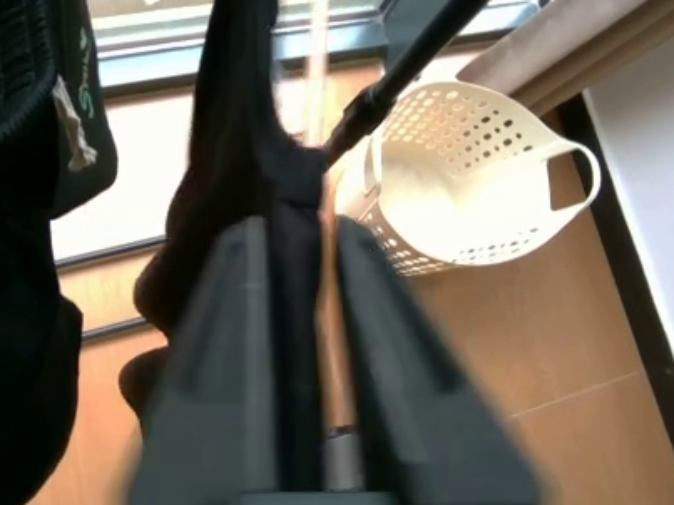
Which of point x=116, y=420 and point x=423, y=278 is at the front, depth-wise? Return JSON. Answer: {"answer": "point x=116, y=420"}
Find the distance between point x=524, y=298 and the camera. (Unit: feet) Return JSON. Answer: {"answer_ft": 4.8}
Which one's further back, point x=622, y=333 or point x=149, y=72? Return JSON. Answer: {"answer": "point x=622, y=333"}
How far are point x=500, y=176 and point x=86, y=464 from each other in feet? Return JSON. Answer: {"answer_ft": 3.6}
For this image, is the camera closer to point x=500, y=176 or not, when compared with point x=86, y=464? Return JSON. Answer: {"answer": false}
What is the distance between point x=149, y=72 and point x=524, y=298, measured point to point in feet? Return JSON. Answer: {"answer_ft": 3.5}
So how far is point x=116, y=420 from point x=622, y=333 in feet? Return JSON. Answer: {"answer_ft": 4.2}
